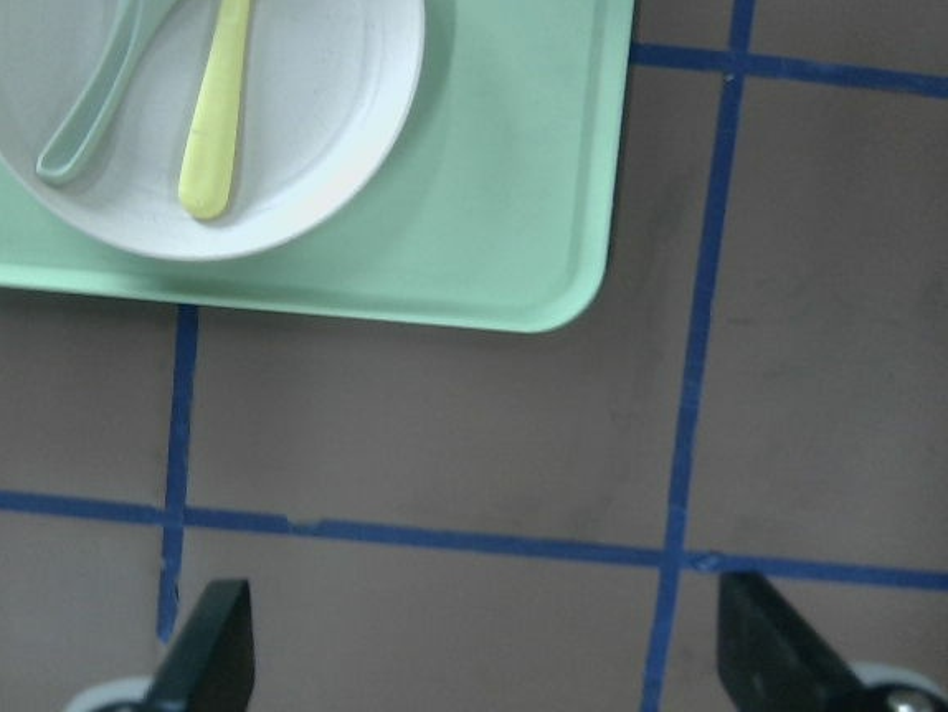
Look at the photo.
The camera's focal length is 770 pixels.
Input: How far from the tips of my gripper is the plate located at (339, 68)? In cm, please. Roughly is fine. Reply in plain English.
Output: I'd put it at 26 centimetres.
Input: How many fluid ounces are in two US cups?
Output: 16 fluid ounces
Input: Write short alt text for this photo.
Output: Two colorful utensil handles in a white dish on a pale green tray.
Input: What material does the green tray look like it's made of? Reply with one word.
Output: Plastic
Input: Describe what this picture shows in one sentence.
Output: A robot gripper's view looks down on a gray surface marked with blue lines, where a light green tray holds a white round dish with a green handle and a yellow handle resting in it.
